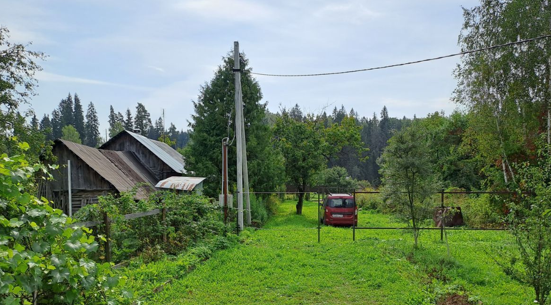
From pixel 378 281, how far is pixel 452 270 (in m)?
1.85

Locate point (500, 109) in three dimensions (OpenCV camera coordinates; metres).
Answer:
(11.24, -2.15, 15.43)

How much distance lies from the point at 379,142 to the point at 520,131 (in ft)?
193

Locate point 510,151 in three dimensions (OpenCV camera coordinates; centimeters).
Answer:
(1107, -7, 1456)

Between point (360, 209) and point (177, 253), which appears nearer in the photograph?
point (177, 253)

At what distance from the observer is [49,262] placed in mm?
2950

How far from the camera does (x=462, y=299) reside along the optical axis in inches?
200

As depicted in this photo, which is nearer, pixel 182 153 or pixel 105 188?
pixel 105 188

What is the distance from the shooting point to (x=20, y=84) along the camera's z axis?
619 inches

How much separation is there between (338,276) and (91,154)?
16300 millimetres

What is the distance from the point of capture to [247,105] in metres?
16.5

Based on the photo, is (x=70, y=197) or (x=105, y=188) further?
(x=105, y=188)

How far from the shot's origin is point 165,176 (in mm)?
22057

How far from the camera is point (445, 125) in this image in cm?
3098

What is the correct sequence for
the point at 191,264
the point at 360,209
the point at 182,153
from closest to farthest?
the point at 191,264 < the point at 360,209 < the point at 182,153

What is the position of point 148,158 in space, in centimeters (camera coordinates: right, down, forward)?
(-906, 40, 2243)

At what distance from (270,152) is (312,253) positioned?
9456 mm

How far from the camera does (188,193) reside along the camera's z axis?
1409cm

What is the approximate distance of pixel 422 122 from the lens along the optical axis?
29.9 feet

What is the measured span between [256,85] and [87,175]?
989 centimetres

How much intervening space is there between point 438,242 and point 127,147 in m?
21.2

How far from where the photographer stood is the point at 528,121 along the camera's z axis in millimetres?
14189

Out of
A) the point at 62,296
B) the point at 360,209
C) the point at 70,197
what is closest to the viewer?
the point at 62,296
